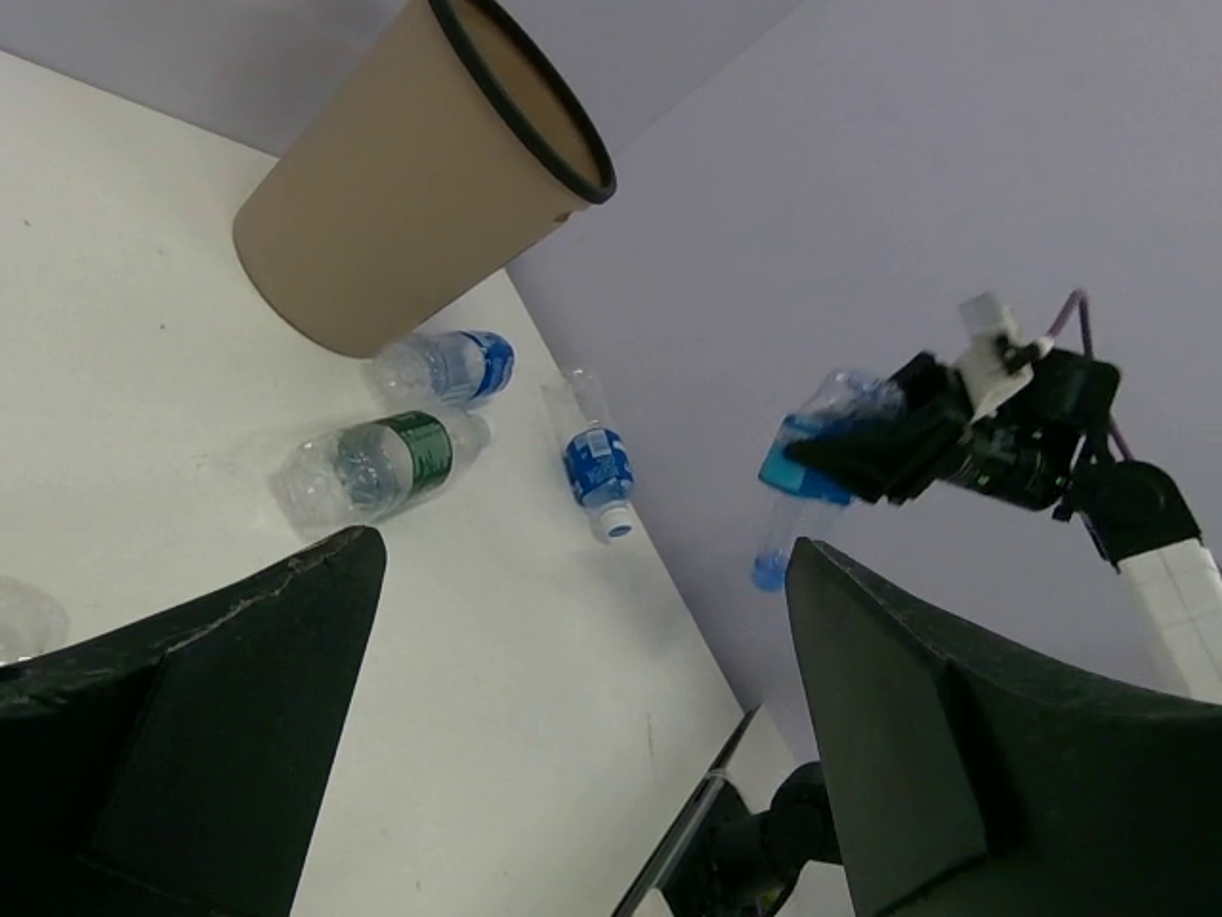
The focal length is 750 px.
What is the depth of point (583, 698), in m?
0.647
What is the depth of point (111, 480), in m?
0.395
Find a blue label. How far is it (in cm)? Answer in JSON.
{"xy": [596, 457], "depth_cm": 81.6}
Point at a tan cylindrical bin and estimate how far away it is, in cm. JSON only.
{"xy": [455, 148], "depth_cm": 48.8}
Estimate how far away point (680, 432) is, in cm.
96.1
